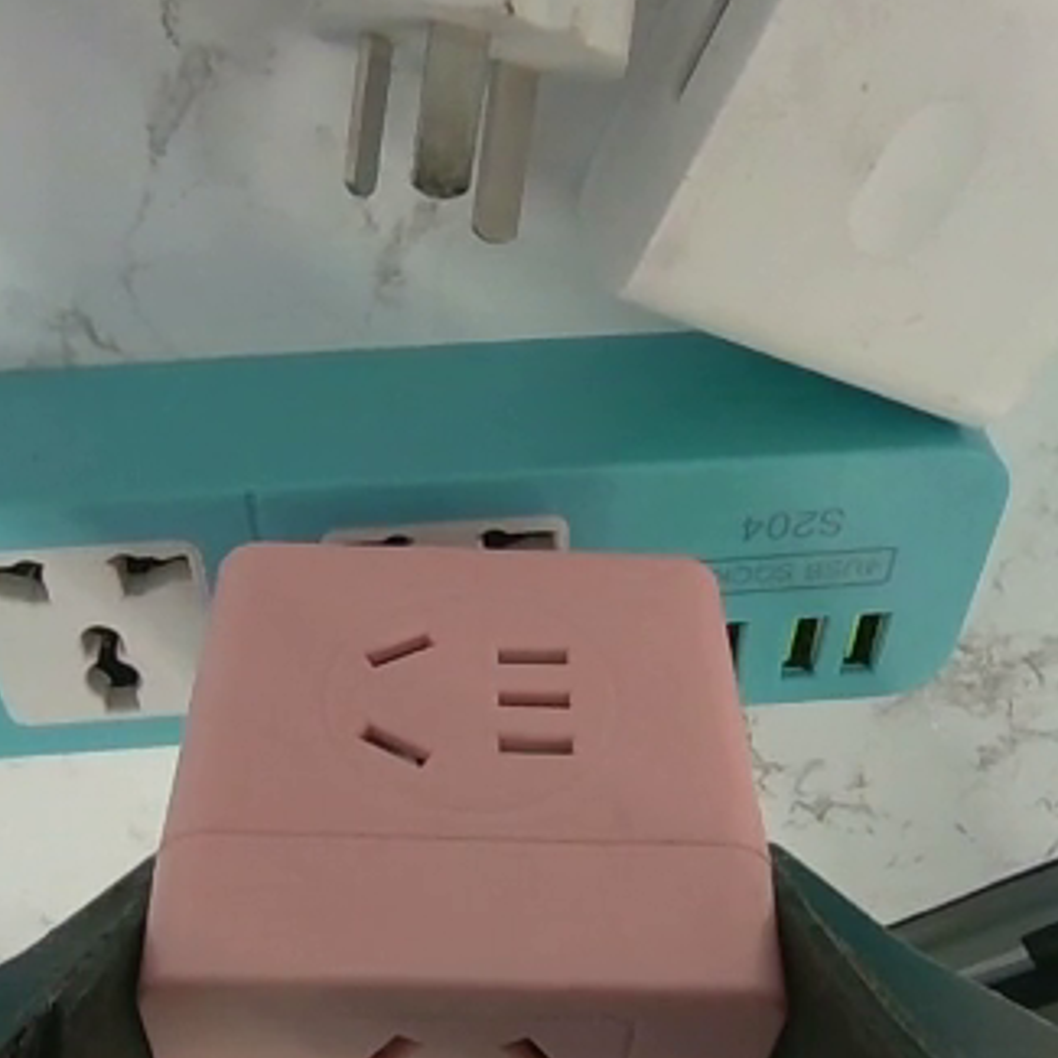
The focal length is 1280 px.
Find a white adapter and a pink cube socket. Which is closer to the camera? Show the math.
White adapter: at (896, 141), depth: about 13.5 cm
Pink cube socket: at (460, 978), depth: about 11.1 cm
Depths: 11.1 < 13.5
Answer: pink cube socket
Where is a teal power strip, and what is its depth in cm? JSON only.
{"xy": [43, 525], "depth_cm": 16.6}
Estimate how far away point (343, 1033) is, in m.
0.11
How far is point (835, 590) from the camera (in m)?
0.18
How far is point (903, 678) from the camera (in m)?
0.20
